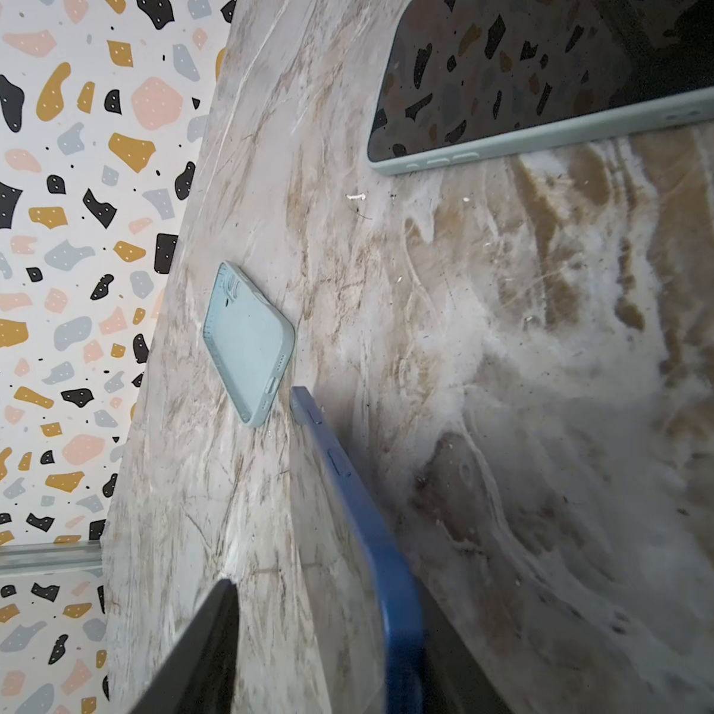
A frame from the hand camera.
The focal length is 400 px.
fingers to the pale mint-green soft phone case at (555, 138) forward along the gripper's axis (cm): 8.1
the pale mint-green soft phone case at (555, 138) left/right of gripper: right
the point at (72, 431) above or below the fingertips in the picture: above
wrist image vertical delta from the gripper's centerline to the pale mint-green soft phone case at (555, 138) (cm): up: 9.2
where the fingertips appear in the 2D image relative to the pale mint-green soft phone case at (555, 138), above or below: below
